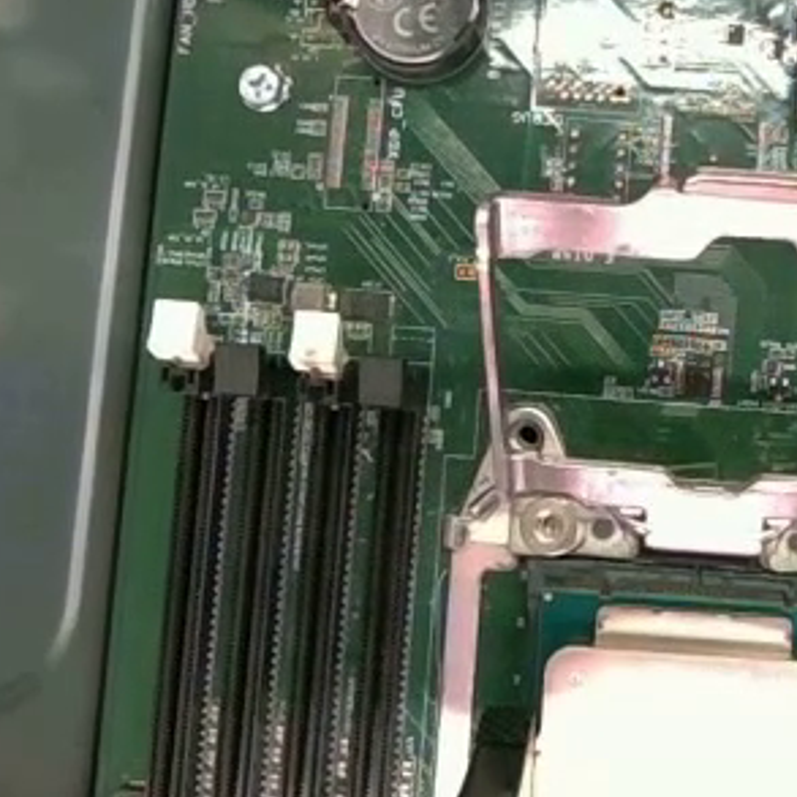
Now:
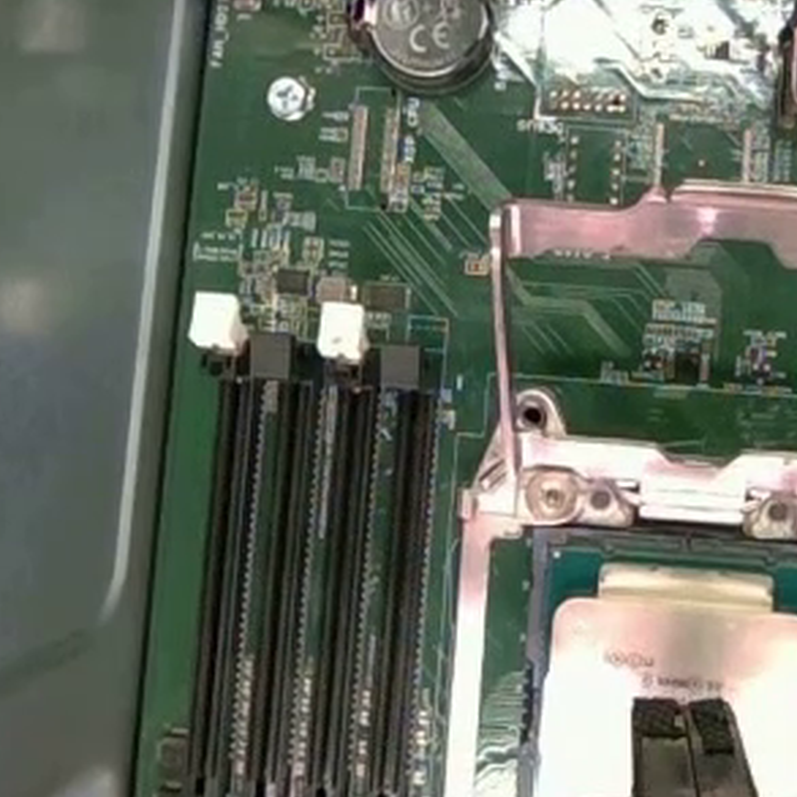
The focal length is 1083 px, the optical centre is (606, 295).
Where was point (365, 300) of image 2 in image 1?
[344, 309]
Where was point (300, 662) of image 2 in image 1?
[272, 707]
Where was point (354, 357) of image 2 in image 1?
[330, 371]
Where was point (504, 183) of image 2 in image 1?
[497, 181]
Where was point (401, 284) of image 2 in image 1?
[384, 291]
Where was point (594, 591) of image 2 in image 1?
[590, 638]
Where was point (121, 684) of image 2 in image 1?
[73, 732]
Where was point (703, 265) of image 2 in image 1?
[715, 269]
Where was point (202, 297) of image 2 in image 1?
[163, 305]
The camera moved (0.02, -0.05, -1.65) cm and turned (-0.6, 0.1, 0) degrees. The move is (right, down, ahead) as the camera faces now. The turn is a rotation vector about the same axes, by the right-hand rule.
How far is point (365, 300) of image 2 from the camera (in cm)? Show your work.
Same point in image 1: (344, 309)
Lens distortion: small
Without the rotation = (344, 309) rotated by (0.6, -0.1, 0) degrees = (342, 298)
Disparity in x = 342 - 365 = -23 px
Pixels from centre = 342 - 606 = -264 px
Depth = (focal length × move right - pixels from centre × move ahead) / disparity = (1083 × 0.02 - (-264) × (-1.65)) / (-23) = (21.66 - 435.6) / (-23) = -413.94 / (-23) = 18.0 cm
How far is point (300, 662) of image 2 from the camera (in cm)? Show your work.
Same point in image 1: (272, 707)
Lens distortion: small
Without the rotation = (272, 707) rotated by (0.6, -0.1, 0) degrees = (271, 694)
Disparity in y = 694 - 662 = 32 px
Pixels from centre = 694 - 295 = 399 px
Depth = (focal length × move down - pixels from centre × move ahead) / disparity = (1083 × (-0.05) - 399 × (-1.65)) / 32 = (-54.15 - (-658.35)) / 32 = 604.2 / 32 = 18.9 cm
